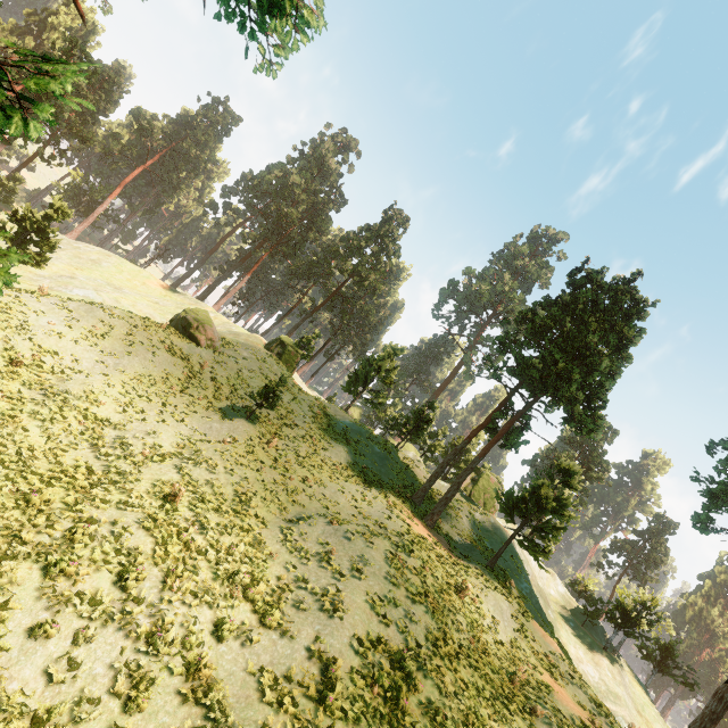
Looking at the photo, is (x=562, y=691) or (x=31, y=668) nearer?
(x=31, y=668)

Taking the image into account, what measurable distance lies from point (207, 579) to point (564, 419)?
983 inches

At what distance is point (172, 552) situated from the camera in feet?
38.7

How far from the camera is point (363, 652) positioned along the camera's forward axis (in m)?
11.4

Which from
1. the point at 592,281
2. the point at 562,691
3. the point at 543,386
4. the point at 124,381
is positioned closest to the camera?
the point at 562,691

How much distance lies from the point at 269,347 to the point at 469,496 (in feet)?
89.6

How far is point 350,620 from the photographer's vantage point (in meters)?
12.2

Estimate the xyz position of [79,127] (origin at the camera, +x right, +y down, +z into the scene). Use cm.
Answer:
(-3882, -3216, 4959)

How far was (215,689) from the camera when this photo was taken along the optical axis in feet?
29.2

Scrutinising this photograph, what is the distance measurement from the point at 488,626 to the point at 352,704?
10.3 metres

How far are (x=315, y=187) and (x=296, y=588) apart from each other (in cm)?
6164

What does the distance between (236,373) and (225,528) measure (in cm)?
1797

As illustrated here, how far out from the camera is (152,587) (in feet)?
33.8

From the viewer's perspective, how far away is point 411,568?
16.2m

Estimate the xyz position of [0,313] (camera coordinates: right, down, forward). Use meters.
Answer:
(-19.24, -2.68, 19.27)

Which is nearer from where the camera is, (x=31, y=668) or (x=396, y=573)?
(x=31, y=668)

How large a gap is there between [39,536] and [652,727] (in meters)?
46.2

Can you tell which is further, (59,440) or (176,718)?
(59,440)

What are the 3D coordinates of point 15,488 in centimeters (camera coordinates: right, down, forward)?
(-1083, 387, 1130)

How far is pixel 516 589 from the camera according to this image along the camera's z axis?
81.5 ft

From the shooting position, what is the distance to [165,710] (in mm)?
8133

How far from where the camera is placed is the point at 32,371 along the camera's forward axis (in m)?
17.9

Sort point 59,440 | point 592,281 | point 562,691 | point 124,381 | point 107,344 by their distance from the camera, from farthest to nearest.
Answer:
1. point 592,281
2. point 107,344
3. point 124,381
4. point 562,691
5. point 59,440
